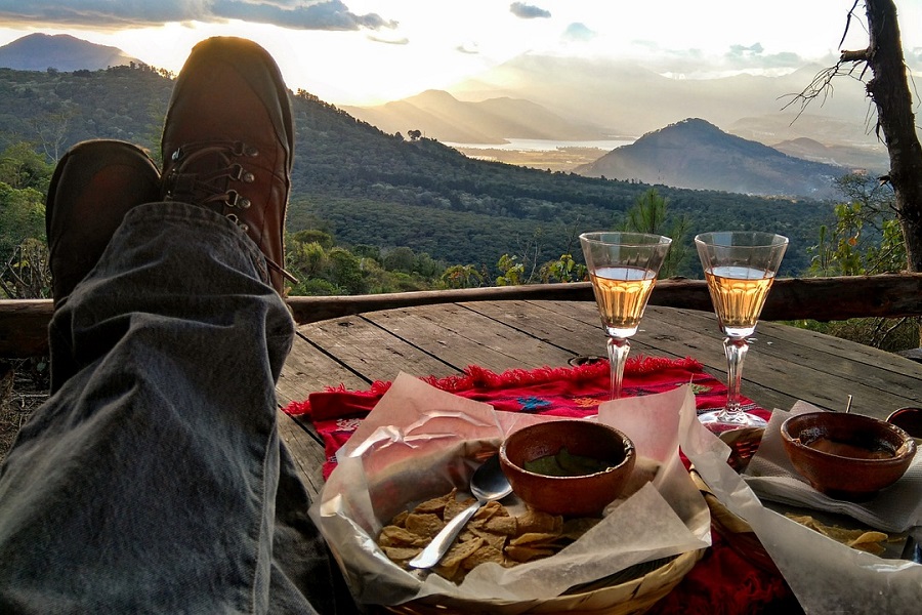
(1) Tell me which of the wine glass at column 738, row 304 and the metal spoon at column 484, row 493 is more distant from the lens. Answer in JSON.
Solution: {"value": "wine glass"}
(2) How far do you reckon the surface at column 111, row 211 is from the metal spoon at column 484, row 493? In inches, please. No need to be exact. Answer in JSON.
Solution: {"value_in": 24}
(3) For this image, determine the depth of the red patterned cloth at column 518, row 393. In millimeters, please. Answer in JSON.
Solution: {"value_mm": 1139}
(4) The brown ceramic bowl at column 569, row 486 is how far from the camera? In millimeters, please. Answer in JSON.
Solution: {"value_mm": 697}
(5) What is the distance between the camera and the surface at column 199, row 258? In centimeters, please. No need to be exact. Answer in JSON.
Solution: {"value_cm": 92}
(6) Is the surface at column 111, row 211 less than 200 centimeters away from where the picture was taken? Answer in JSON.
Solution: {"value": true}
